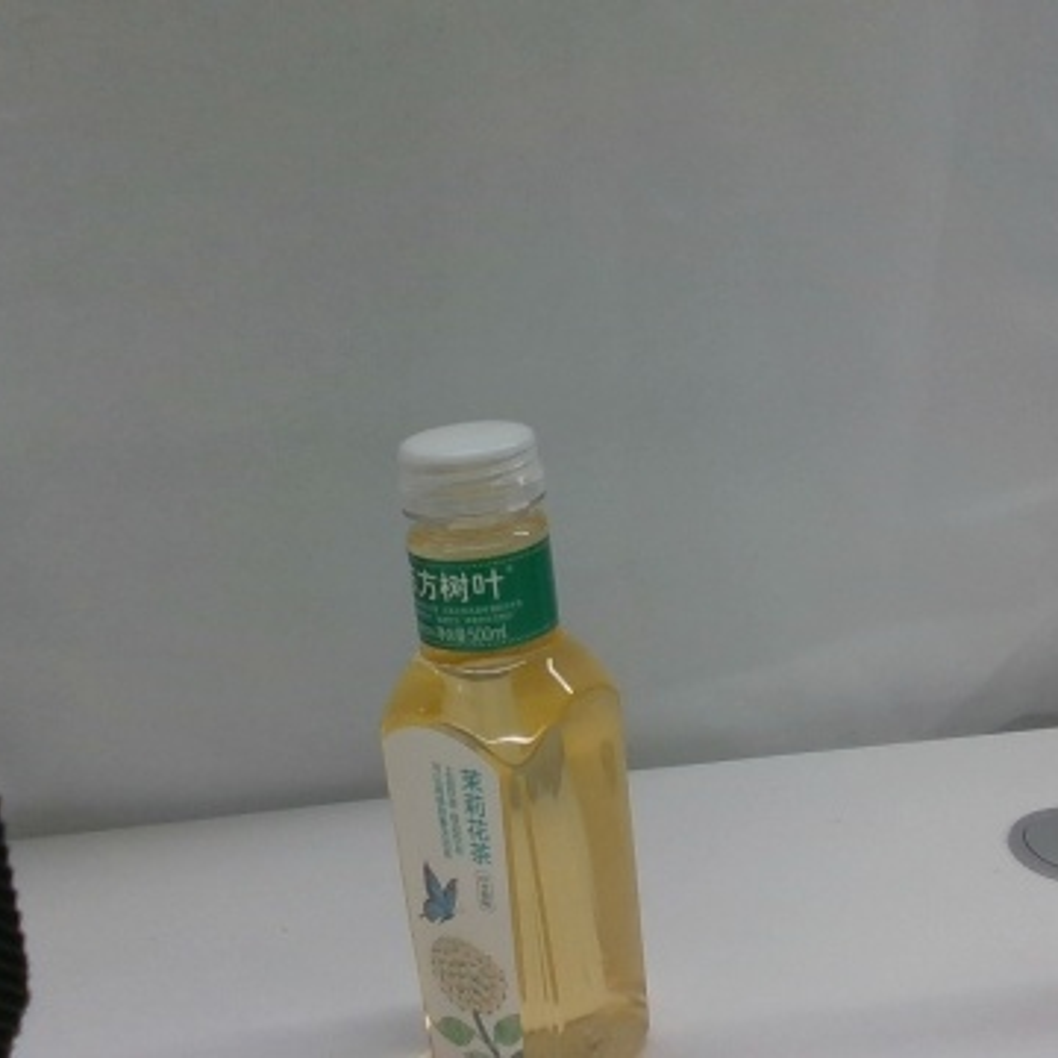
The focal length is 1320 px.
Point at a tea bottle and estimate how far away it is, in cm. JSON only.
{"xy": [509, 880], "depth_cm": 36.4}
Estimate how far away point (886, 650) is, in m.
0.623
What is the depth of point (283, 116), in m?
0.532
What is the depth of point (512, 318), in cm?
56.0
